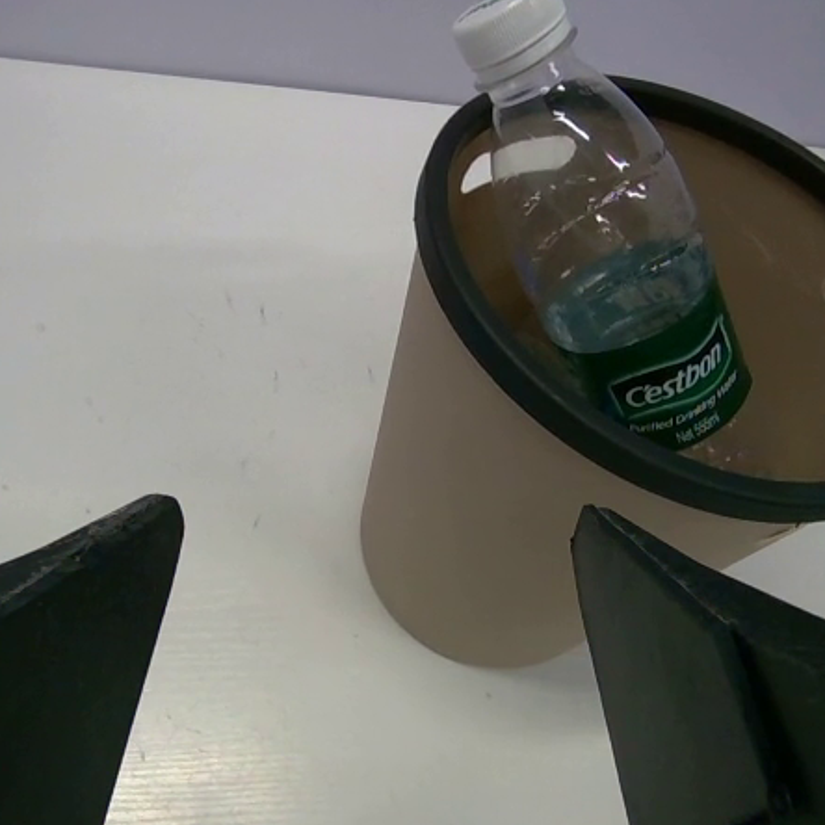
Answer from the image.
Query: Where should a highlight box go to cover the bottle at x=591, y=196, left or right?
Result: right
Query: To slip past the bottle at x=591, y=196 without contact, should the gripper travel along the left or right part of the frame?
Result: left
